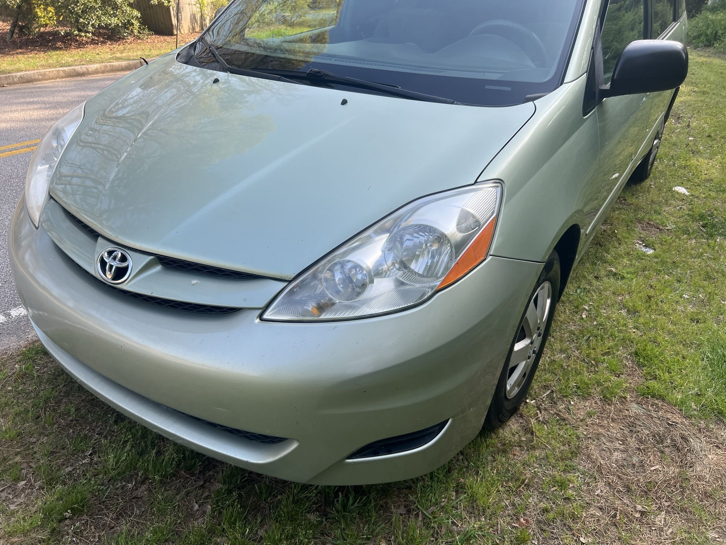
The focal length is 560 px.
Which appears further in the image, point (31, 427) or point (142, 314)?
point (31, 427)

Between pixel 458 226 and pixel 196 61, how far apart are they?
1.66m

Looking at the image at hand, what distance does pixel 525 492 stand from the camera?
1950 mm

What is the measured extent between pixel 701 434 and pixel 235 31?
277 centimetres

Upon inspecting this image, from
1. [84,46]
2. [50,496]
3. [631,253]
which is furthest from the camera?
[84,46]

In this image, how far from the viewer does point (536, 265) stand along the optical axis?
1731 mm

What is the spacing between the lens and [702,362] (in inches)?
103

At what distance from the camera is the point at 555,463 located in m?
2.07

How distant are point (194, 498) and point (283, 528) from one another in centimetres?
33

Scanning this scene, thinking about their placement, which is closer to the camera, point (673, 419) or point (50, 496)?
point (50, 496)

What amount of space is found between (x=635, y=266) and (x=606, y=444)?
1591mm

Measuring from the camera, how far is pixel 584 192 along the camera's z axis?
6.97 feet

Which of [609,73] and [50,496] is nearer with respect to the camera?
[50,496]

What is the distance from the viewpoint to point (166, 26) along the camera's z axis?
13039 millimetres

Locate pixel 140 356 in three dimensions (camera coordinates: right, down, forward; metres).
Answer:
(-0.60, 0.22, 1.49)

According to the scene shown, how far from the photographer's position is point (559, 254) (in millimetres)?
2180

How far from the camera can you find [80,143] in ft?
6.93

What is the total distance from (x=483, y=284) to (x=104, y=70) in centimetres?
947

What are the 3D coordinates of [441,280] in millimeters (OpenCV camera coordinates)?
(209, 21, 1483)

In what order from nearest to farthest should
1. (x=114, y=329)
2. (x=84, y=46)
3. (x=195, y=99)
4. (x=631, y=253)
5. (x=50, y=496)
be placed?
(x=114, y=329), (x=50, y=496), (x=195, y=99), (x=631, y=253), (x=84, y=46)

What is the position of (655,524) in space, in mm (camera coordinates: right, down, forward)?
(990, 853, 1883)

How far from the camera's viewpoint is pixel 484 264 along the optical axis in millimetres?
1536

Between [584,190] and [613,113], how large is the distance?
1.72 feet
